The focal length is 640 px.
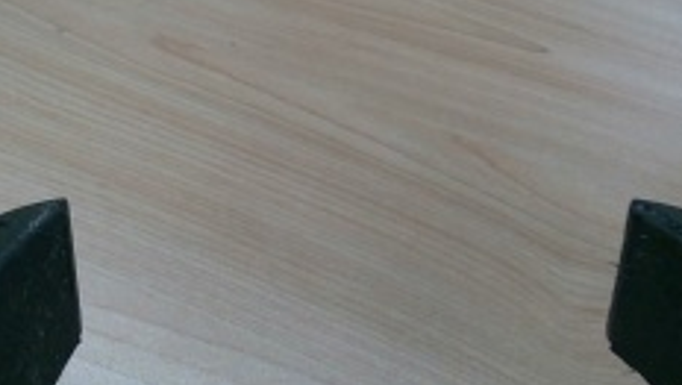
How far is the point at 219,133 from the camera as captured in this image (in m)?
0.218

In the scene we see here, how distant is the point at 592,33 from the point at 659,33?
0.029 meters

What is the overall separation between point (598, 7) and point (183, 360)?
219mm

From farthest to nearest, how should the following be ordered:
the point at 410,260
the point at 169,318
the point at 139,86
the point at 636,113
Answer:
the point at 636,113, the point at 139,86, the point at 410,260, the point at 169,318

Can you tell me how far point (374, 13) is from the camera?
0.257 meters

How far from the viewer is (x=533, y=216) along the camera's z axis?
0.713 ft

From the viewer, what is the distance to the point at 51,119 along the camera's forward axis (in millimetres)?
212

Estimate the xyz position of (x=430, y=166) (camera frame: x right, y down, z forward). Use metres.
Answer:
(0.030, -0.009, 0.222)

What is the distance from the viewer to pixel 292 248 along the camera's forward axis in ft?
0.654

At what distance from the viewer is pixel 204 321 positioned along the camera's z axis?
7.22 inches

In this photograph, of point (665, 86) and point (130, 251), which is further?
point (665, 86)

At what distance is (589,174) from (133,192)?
155 mm

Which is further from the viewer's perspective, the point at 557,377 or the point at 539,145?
the point at 539,145

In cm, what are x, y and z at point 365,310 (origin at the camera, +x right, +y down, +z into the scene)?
(0.7, 3.5, 19.2)

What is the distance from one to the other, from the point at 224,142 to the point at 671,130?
0.163 meters

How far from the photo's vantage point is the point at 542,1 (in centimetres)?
27.3

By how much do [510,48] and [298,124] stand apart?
0.306ft

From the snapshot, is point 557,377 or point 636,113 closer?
point 557,377

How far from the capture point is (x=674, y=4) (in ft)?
0.926

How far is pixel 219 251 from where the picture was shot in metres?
0.196

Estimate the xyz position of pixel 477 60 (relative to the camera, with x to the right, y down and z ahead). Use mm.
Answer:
(52, -51, 251)

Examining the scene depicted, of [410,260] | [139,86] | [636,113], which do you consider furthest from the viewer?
[636,113]

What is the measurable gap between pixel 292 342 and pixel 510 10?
0.548 feet
